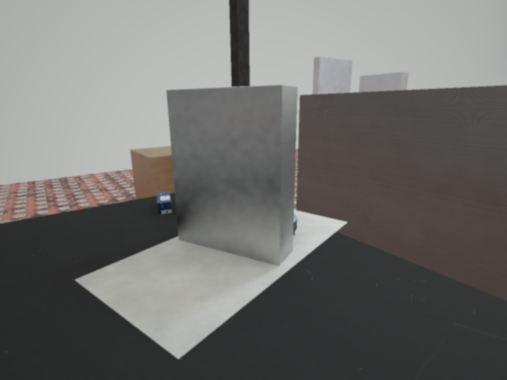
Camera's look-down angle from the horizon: 16 degrees
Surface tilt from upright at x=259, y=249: 0 degrees
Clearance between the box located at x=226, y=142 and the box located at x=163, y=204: 12 cm
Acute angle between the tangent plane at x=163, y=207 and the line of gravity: 0 degrees
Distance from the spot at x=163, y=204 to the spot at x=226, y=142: 29 cm
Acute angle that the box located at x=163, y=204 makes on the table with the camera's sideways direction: 73 degrees
